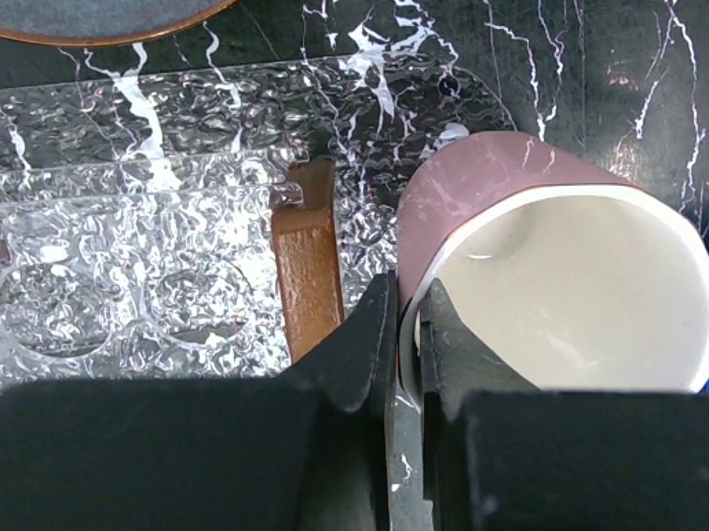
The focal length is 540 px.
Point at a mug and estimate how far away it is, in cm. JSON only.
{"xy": [583, 279], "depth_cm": 19.1}
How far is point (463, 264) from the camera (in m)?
0.232
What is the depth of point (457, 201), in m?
0.141
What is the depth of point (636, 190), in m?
0.119
